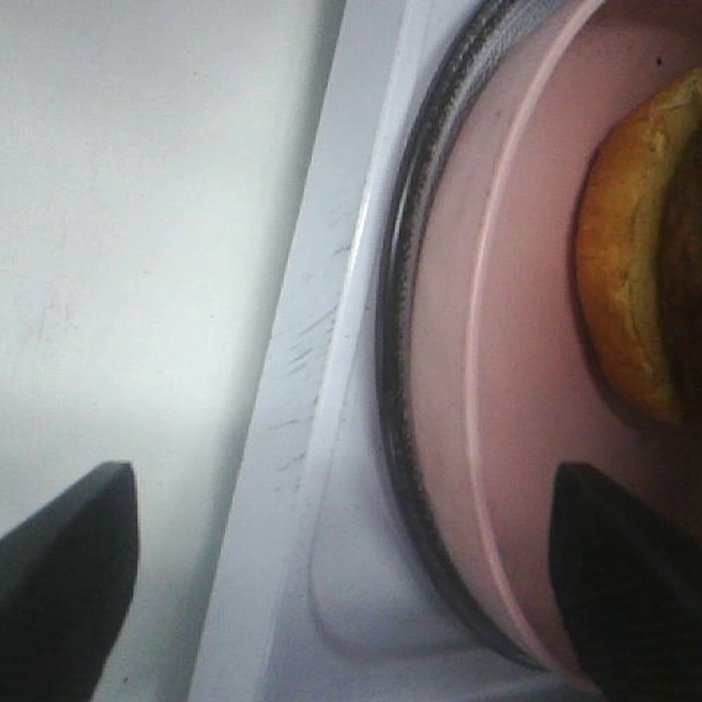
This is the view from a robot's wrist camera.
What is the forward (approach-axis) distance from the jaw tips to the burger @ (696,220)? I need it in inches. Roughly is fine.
3 inches

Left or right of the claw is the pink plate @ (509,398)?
right

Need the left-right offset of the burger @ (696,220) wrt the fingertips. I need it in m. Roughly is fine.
0.09 metres to the right

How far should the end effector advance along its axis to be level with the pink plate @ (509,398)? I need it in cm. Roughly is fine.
9 centimetres

